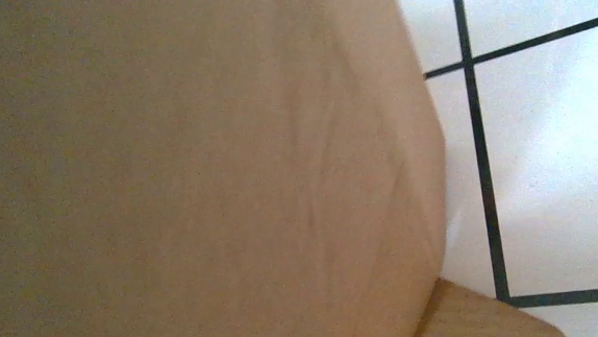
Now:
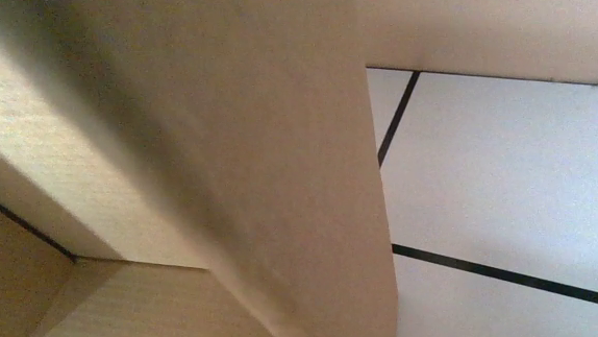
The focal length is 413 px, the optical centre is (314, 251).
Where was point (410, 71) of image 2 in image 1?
out of view
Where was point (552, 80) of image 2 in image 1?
out of view
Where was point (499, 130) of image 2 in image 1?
out of view
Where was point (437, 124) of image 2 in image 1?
out of view
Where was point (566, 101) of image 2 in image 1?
out of view
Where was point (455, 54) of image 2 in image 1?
out of view
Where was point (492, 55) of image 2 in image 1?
out of view
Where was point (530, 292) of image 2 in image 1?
out of view
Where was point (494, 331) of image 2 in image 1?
out of view
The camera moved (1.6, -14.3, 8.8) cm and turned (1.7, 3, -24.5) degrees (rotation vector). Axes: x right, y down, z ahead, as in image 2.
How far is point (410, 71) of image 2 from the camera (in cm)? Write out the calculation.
In image 1: out of view, so can't triangulate
Estimated depth ≈ 20.1 cm
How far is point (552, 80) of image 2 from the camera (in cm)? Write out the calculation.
In image 1: out of view, so can't triangulate
Estimated depth ≈ 17.9 cm
